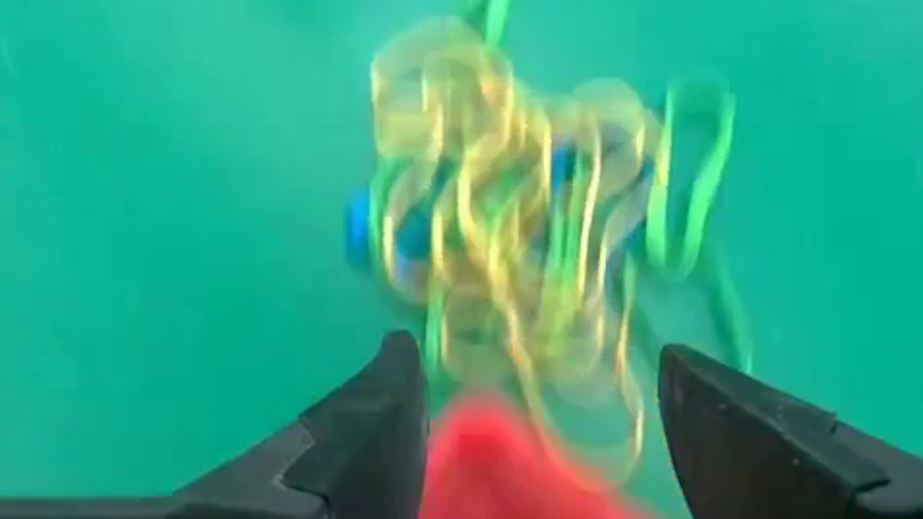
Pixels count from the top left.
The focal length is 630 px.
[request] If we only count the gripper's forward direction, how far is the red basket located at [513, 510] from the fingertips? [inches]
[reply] Approx. 2.7in.
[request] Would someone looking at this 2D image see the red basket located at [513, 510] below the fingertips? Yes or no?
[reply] Yes.
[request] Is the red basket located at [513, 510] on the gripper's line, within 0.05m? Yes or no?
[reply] No.
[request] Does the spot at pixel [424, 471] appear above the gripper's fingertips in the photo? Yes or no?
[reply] No.
